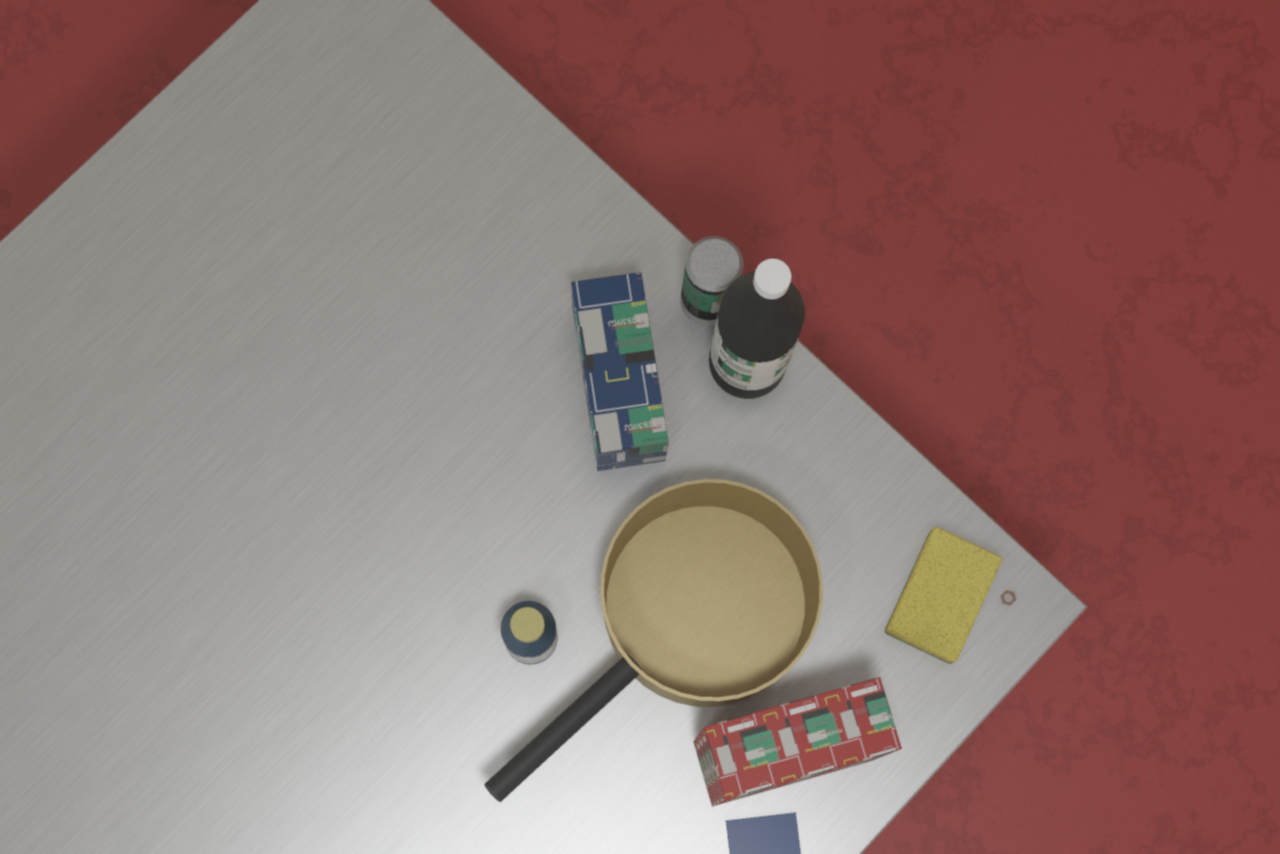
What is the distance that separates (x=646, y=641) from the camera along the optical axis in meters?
2.01

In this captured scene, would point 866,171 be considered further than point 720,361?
Yes

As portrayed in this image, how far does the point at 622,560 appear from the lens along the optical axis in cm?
202.5

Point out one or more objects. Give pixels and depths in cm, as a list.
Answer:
- bottle (756, 331): 185.7 cm
- can (708, 277): 194.8 cm

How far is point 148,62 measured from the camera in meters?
2.92

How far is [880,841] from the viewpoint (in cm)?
272.8

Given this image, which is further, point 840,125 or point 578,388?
point 840,125

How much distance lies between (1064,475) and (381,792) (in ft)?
3.94

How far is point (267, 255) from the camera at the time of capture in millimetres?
2083

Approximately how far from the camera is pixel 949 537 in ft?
6.60

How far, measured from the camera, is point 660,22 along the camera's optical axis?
9.676 feet

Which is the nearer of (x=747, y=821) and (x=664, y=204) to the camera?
(x=747, y=821)

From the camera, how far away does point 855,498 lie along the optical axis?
204.6 centimetres

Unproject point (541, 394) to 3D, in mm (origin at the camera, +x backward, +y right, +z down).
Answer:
(-2060, -95, -31)

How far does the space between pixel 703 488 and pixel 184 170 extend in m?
0.61

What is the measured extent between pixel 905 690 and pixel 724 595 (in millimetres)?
192

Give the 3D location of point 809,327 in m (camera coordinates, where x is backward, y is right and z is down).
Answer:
(-2.864, 0.228, -0.134)

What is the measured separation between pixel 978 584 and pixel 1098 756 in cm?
84.7
